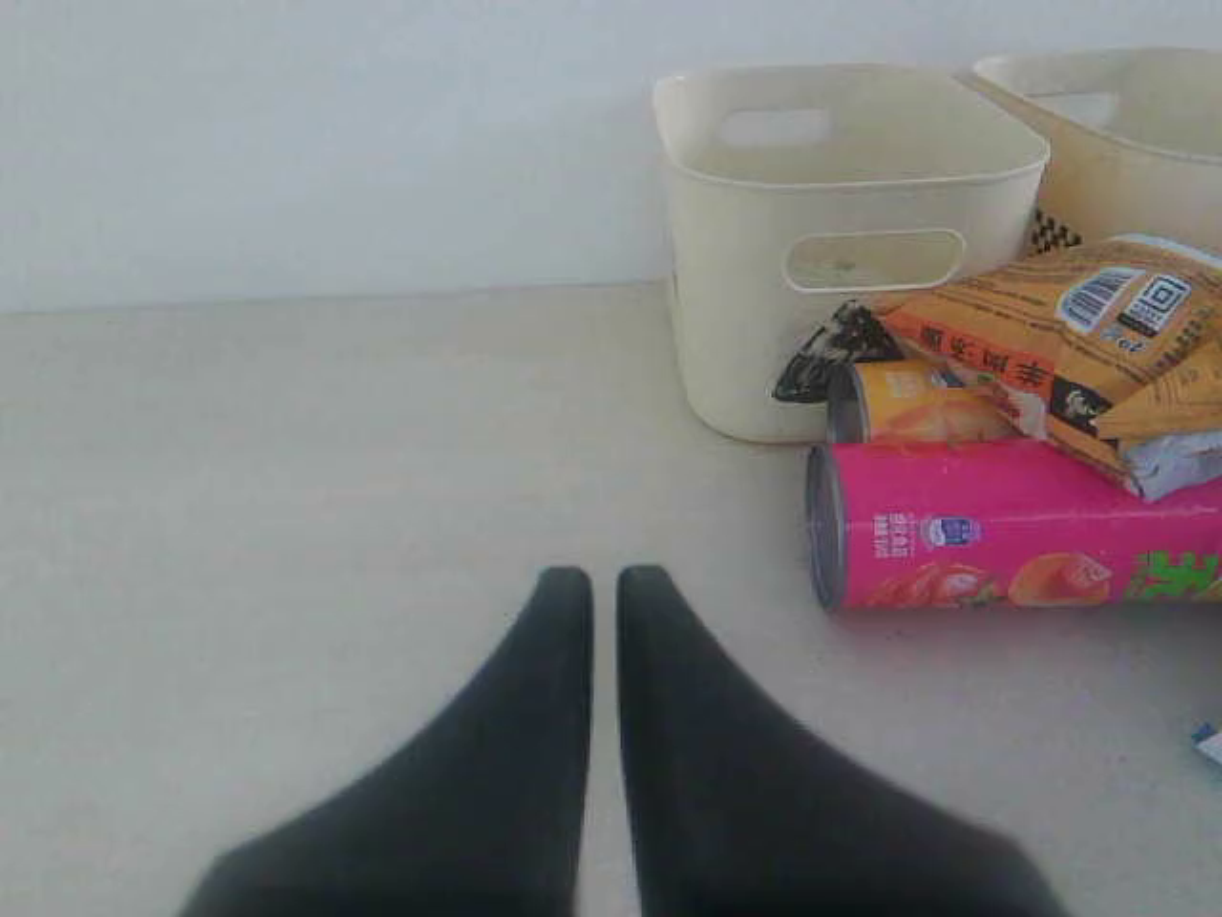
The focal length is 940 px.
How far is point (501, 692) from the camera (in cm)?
8.4
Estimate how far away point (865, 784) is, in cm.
6.7
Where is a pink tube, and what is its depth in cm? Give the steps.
Location: (1032, 553)
Endpoints: (1013, 440), (1015, 606)
Span in the image = √((1015 - 1013)² + (606 - 440)²) = 166 px
Real span ≈ 6.3 cm
Distance = focal length × real span / span in the image = 940 × 6.3 / 166 = 35.7 cm
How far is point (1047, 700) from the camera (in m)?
0.35
